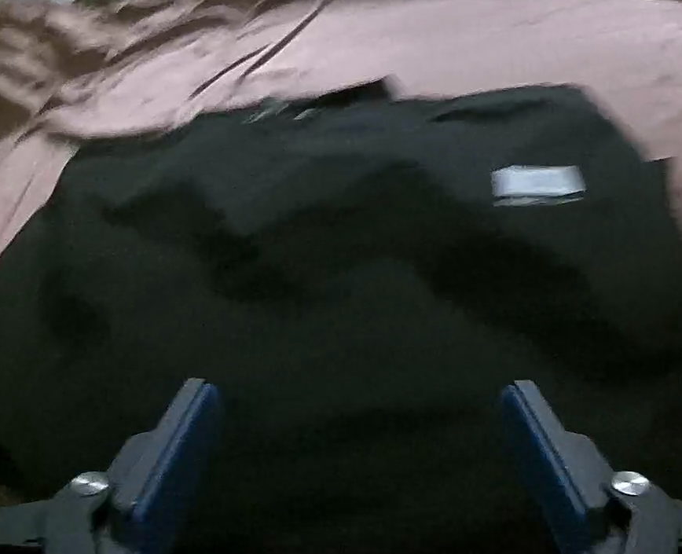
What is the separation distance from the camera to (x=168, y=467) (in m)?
0.08

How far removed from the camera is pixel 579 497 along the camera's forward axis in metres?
0.08

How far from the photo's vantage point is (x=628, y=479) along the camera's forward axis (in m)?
0.08

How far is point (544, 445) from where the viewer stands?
92mm

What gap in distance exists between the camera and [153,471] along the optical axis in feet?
0.26
